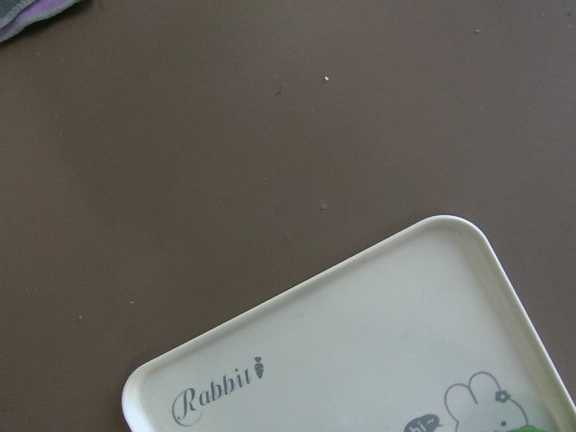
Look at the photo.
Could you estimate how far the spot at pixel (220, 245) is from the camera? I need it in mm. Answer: ~323 mm
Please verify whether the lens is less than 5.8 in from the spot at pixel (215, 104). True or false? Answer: false
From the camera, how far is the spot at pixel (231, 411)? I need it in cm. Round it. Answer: ~32 cm
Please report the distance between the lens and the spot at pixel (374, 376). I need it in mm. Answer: ~310 mm
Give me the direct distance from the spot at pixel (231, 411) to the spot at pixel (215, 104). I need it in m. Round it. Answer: ~0.24 m
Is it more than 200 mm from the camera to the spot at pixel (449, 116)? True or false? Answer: true
